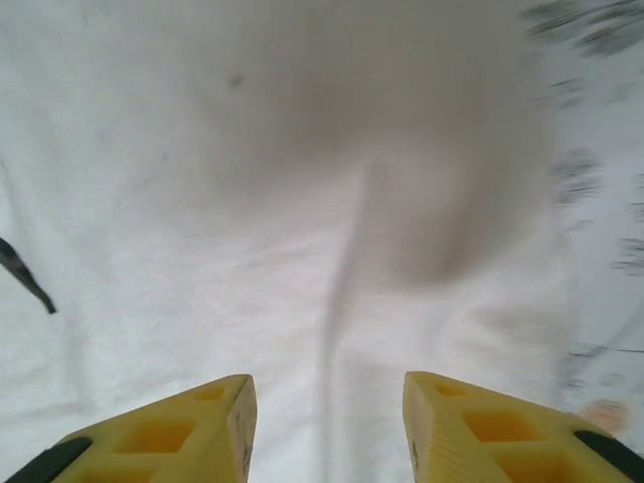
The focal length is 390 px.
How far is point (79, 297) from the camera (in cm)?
15.4
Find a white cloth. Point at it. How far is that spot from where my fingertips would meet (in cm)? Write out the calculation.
Where the fingertips would meet: pixel (329, 390), depth ≈ 9.3 cm
White cloth: pixel (287, 191), depth ≈ 12.8 cm
Forward = object depth - fingertip depth = 12.8 - 9.3 = 3.5 cm
Right of the fingertips ≈ -1.3 cm
Down from the fingertips ≈ -5.2 cm
Distance = √(forward² + right² + down²) = √(3.5² + (-1.3)² + (-5.2)²) = 6.4 cm
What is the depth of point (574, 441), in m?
0.060
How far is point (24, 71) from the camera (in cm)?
12.2
